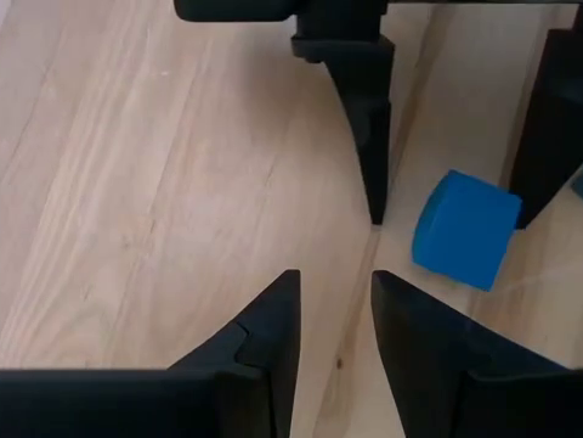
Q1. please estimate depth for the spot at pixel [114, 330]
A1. Approx. 167 millimeters.

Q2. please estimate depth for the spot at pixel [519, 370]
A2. Approx. 56 millimeters.

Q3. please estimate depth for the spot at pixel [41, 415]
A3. Approx. 36 millimeters.

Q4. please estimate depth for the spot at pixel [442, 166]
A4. Approx. 169 millimeters.

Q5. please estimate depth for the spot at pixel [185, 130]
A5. Approx. 174 millimeters.

